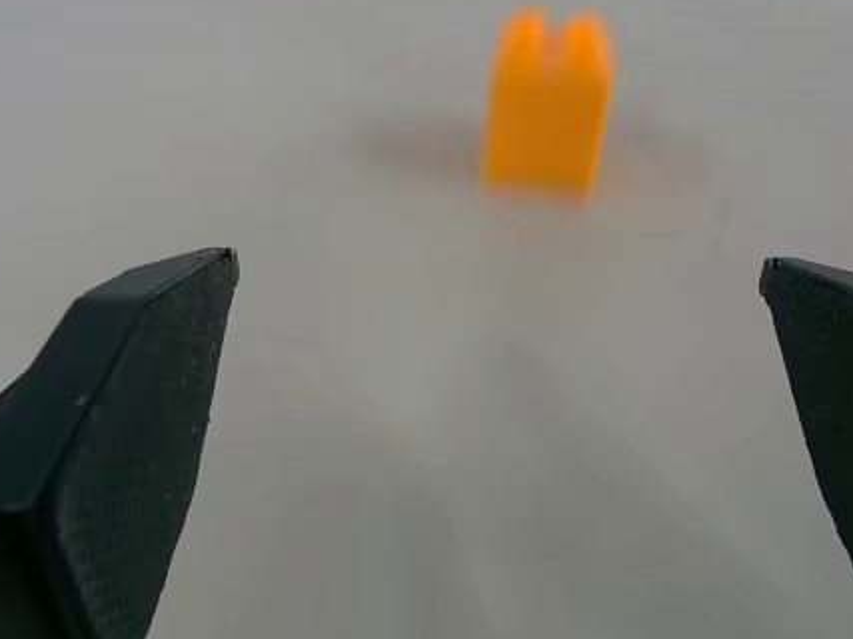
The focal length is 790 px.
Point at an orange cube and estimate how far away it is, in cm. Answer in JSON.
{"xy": [546, 100], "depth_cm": 22.2}
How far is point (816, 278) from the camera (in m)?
0.091
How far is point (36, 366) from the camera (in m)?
0.066
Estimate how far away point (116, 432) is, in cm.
6.6
